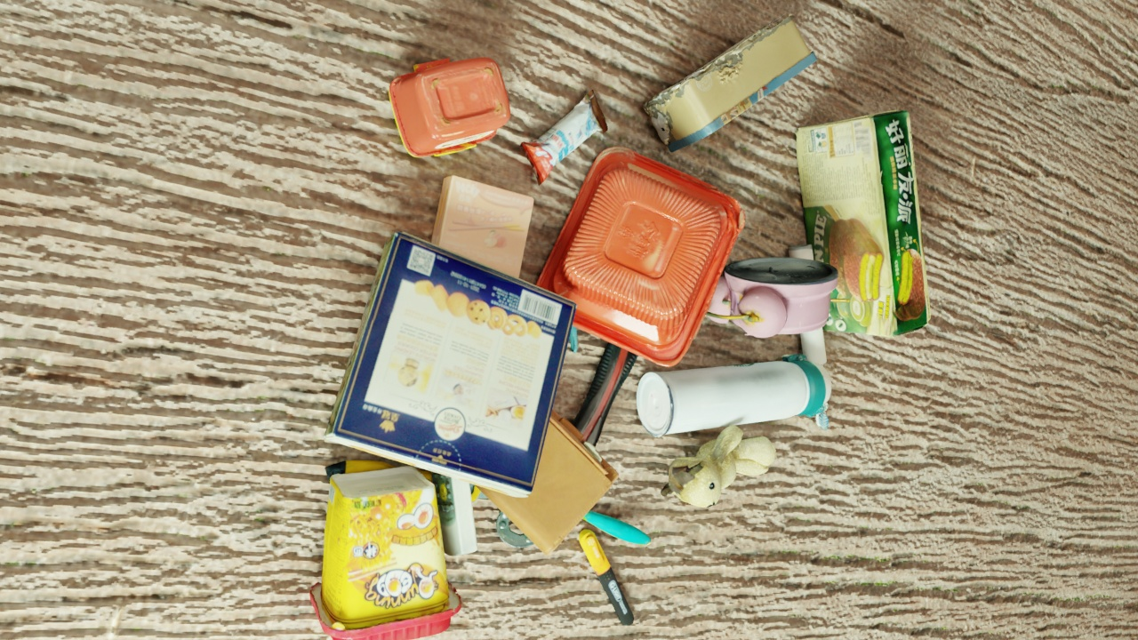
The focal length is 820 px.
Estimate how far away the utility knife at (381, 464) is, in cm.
76.4
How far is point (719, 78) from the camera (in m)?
0.808
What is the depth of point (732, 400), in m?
0.850
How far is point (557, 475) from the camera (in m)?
0.764
